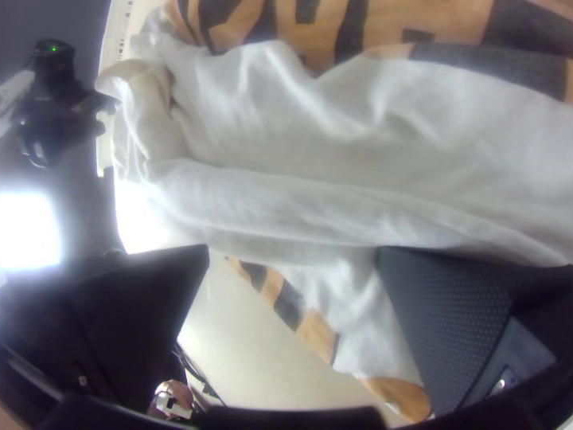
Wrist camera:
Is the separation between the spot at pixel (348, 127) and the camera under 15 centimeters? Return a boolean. true
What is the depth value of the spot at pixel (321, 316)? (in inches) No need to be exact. 5 inches
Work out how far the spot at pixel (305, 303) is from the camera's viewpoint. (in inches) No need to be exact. 5 inches
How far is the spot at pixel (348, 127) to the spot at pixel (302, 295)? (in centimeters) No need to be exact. 9 centimeters
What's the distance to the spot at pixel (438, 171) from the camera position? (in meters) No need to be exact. 0.08 meters
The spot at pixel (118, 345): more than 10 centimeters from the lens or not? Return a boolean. false
